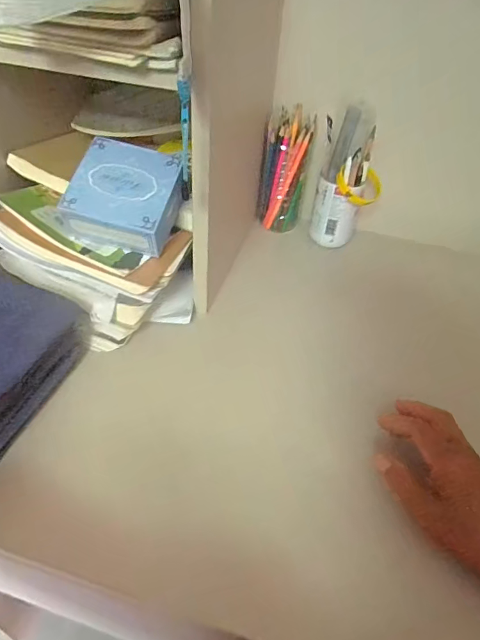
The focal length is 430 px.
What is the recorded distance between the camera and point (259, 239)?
740 mm

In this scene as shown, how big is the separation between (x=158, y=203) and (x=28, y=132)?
0.226 m

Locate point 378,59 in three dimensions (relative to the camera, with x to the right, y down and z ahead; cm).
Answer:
(18.2, -34.2, 56.9)

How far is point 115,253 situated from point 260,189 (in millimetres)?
296

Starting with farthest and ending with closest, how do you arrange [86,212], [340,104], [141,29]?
[340,104]
[86,212]
[141,29]

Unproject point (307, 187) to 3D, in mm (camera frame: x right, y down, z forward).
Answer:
(106, -208, 678)

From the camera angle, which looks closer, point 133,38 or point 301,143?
point 133,38

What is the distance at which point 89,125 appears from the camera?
0.571 m

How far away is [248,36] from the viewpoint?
57.4cm

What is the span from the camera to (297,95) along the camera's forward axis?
0.619 m

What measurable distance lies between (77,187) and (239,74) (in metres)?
0.311

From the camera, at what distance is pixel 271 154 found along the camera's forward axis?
61.7cm

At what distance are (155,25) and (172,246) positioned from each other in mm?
212

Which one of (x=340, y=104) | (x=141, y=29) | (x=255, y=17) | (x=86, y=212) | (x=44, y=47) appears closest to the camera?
(x=141, y=29)

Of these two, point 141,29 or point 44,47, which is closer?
point 141,29

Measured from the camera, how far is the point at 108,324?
1.527ft

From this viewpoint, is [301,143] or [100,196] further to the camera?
[301,143]

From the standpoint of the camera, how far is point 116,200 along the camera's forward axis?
1.451 feet

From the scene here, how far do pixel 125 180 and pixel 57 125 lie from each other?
0.179 m

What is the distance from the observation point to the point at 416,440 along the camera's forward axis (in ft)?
1.161

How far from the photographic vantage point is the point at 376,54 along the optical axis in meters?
0.563

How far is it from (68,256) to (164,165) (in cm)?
13.9

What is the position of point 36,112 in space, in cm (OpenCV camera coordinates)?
(-24.6, -25.2, 52.4)
